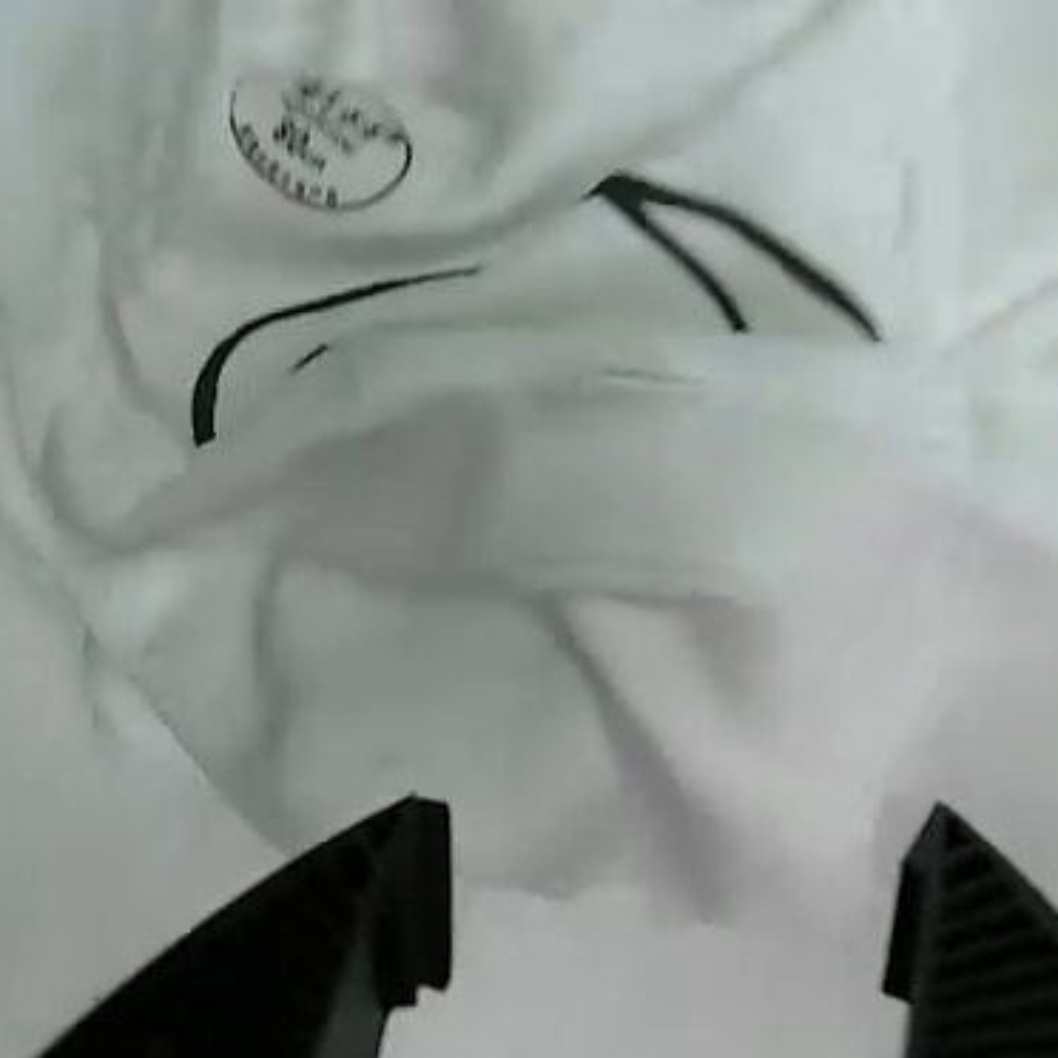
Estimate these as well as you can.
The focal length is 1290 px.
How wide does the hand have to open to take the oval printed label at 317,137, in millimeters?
approximately 18 mm

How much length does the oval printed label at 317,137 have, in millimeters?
approximately 28 mm

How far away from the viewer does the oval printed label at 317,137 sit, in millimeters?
approximately 187 mm

